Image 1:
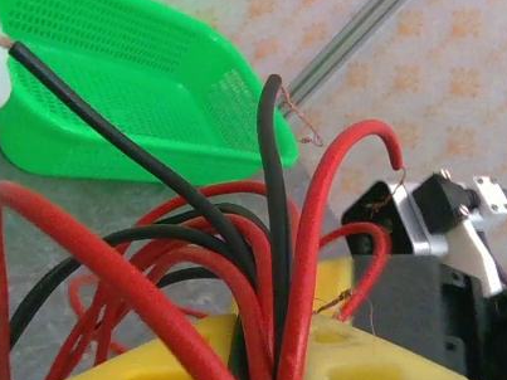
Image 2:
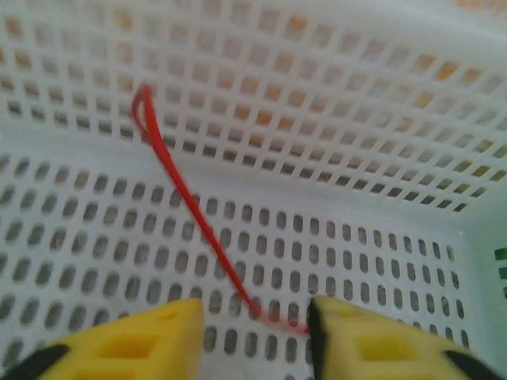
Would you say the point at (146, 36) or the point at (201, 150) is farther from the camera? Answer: point at (201, 150)
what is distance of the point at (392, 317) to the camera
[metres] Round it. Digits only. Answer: 0.17
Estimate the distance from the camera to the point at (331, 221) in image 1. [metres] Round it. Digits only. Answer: 0.80
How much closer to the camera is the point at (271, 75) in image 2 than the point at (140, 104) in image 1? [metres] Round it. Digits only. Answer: 0.50
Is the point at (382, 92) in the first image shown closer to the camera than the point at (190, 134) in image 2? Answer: no
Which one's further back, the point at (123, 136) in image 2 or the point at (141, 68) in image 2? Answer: point at (123, 136) in image 2
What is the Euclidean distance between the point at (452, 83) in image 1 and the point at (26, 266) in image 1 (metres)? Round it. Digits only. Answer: 0.65
